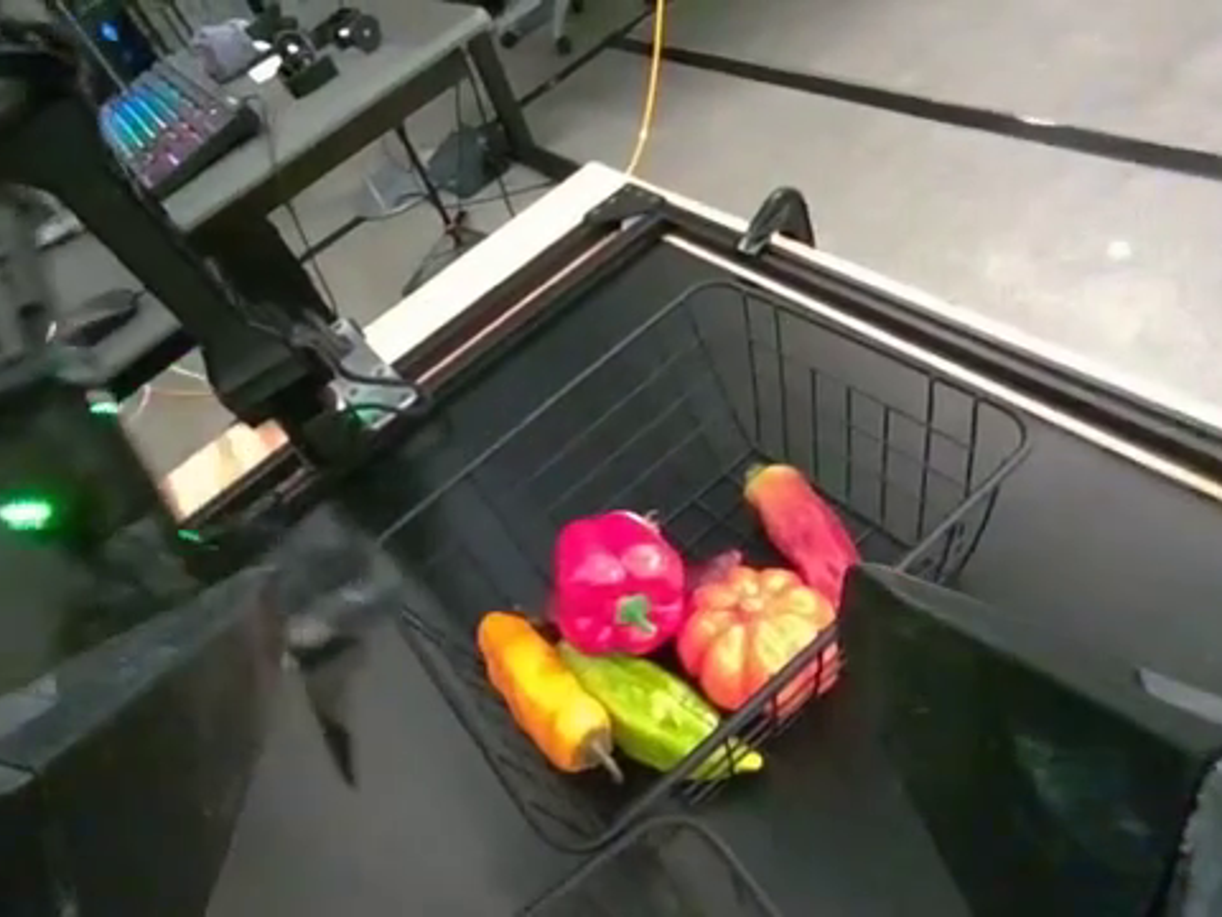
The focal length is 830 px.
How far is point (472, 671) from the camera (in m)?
0.55
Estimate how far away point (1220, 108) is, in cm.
176.0
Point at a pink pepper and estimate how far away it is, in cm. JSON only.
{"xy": [617, 584], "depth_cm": 43.2}
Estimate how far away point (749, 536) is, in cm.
53.1
